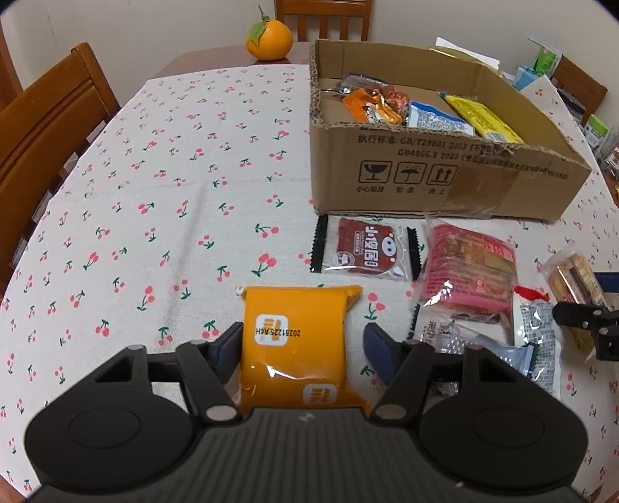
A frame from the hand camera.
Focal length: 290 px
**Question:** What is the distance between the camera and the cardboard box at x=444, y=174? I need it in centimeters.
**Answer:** around 17.3 cm

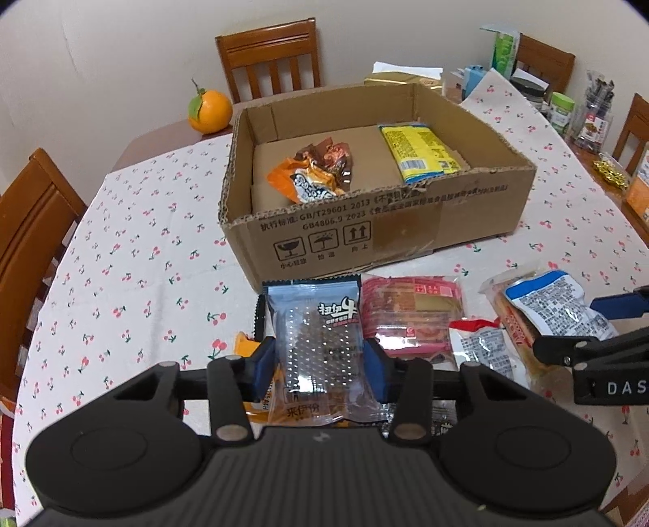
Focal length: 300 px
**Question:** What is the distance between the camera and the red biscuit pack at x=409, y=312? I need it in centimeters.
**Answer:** around 19.3 cm

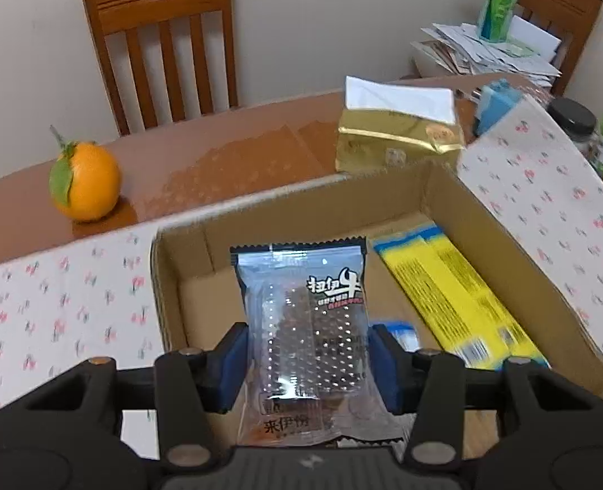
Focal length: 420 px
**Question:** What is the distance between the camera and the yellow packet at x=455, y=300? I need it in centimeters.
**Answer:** around 29.8 cm

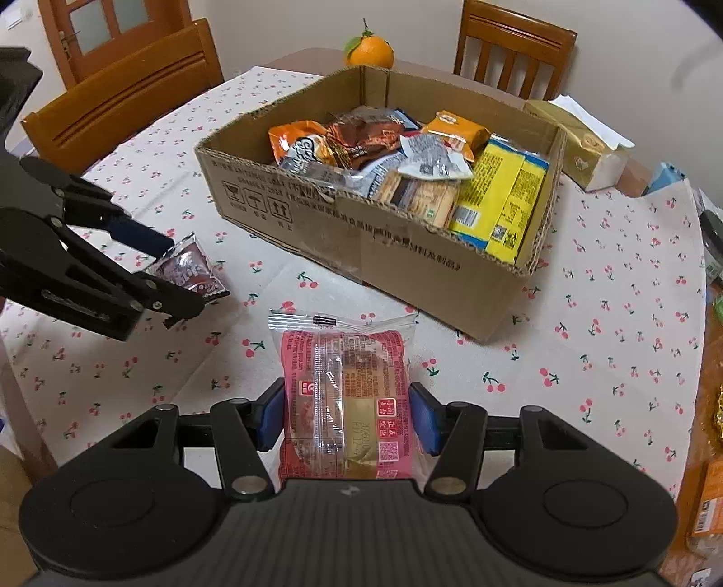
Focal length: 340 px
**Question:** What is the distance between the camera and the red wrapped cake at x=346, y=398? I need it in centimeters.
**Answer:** around 12.9 cm

